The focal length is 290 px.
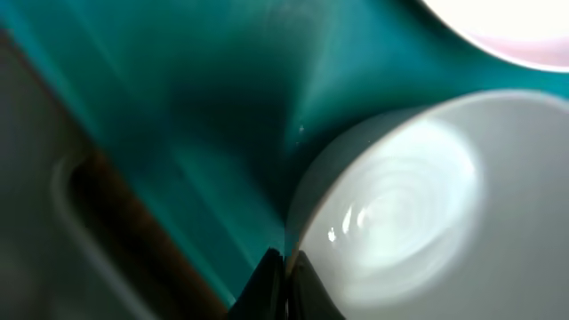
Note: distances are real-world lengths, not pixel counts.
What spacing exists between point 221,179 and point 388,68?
0.09 m

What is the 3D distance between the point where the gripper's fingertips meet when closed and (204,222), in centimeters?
5.3

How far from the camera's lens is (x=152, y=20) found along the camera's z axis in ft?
0.35

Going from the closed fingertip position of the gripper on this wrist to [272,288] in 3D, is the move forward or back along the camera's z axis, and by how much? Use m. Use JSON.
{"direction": "back", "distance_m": 0.028}

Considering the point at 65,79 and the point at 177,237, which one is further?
the point at 177,237

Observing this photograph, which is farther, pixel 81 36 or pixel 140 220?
pixel 140 220

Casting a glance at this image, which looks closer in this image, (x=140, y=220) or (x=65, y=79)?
(x=65, y=79)

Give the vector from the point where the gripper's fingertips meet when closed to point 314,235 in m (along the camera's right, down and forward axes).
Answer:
(0.014, 0.000, 0.035)

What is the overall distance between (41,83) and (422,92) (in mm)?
149

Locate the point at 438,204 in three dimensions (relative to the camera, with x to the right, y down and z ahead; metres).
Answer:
(0.071, 0.020, 0.133)

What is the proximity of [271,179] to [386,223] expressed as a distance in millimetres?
57

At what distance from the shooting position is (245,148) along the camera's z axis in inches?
4.93

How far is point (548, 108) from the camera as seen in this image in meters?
0.11

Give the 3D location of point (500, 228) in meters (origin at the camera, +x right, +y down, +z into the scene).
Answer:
(0.095, 0.030, 0.127)

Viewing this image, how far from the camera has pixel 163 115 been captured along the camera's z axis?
0.12m

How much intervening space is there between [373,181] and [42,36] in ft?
0.45

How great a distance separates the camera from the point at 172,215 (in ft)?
0.42

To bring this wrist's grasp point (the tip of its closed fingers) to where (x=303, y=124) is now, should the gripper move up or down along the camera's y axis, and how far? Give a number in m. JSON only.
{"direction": "up", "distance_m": 0.049}

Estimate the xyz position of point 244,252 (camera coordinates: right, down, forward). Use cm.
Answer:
(-2.0, 4.6, 14.4)

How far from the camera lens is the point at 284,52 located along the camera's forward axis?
0.11 meters

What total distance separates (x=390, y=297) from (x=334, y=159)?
75 mm

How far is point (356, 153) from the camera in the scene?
0.12 metres

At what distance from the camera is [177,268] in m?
0.14

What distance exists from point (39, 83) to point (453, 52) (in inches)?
6.34

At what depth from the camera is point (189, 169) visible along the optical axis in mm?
127
